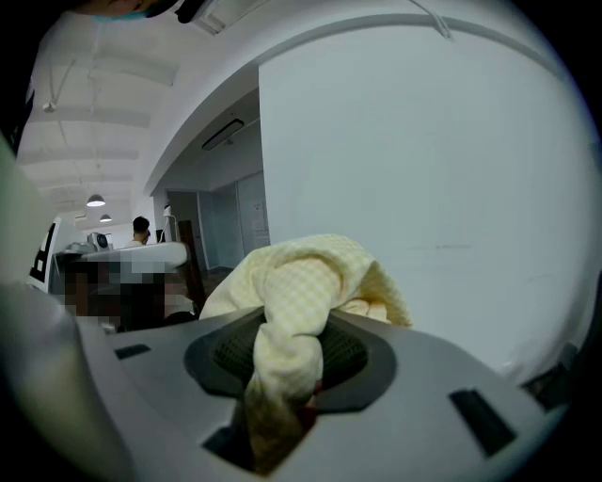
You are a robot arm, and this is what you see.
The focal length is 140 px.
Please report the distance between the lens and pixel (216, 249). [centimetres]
404 cm.

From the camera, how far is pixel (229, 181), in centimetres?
329 cm.

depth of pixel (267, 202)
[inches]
24 in.

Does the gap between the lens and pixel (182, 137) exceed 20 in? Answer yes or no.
Yes.

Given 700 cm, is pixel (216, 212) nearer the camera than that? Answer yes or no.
Yes.

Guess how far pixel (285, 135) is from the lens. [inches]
20 in.

